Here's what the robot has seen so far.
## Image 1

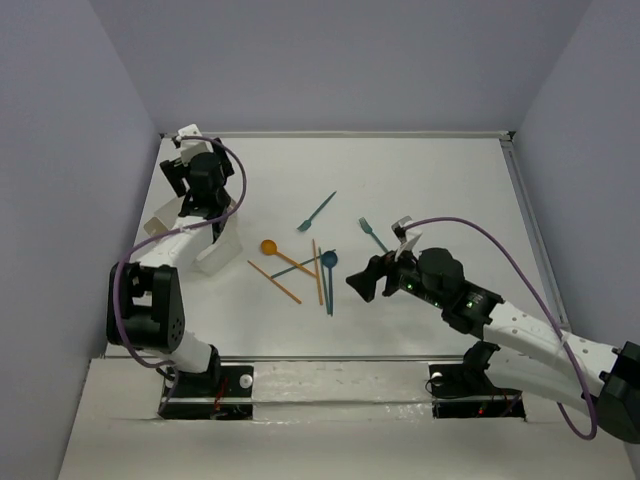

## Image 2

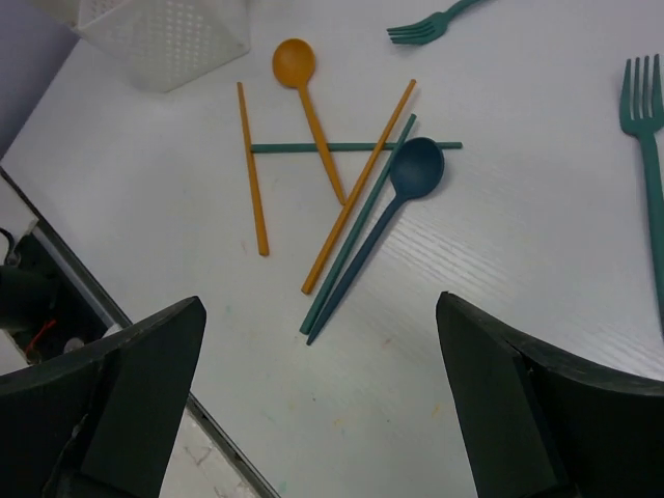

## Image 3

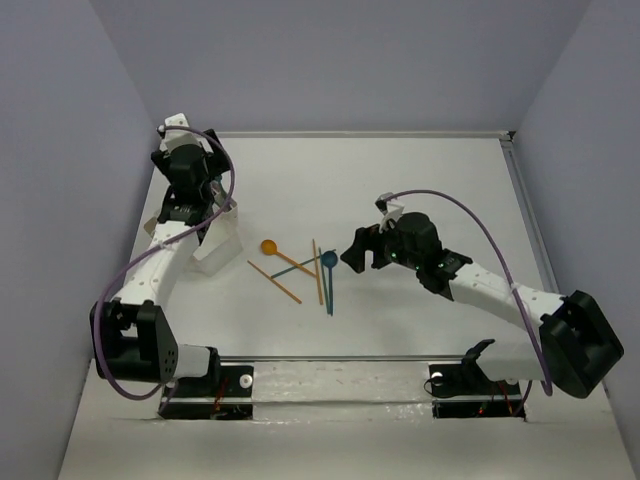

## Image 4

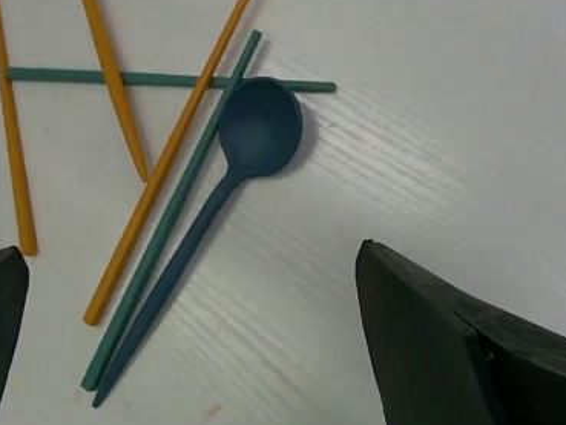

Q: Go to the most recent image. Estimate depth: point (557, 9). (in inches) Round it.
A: That's 10 inches.
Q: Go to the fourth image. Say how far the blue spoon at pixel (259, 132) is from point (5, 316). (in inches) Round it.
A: Close to 6 inches.
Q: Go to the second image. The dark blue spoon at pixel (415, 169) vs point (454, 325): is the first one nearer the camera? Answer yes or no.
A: No
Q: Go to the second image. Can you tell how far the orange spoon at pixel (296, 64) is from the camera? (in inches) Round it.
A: The orange spoon at pixel (296, 64) sits about 15 inches away.
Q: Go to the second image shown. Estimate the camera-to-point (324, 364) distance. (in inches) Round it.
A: Roughly 12 inches.
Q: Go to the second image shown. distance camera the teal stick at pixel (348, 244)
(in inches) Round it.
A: Somewhere near 12 inches.
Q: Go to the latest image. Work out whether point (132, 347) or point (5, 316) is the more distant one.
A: Point (132, 347) is deeper.
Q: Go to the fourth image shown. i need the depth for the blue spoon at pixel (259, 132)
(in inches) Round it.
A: The blue spoon at pixel (259, 132) sits about 10 inches away.
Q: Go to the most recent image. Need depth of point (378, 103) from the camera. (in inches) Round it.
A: Maybe 10 inches.
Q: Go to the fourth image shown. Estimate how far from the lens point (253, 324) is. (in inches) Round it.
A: I'd say 10 inches.
